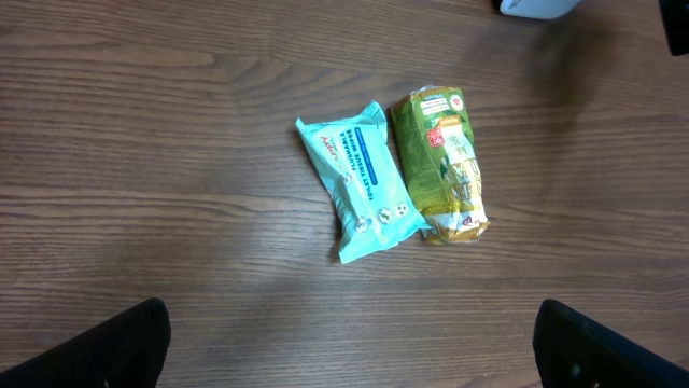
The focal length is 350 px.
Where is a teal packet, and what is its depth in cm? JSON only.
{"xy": [346, 141], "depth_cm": 28.6}
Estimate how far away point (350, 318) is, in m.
0.30
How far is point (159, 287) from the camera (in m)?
0.27
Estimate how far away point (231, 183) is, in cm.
29.2
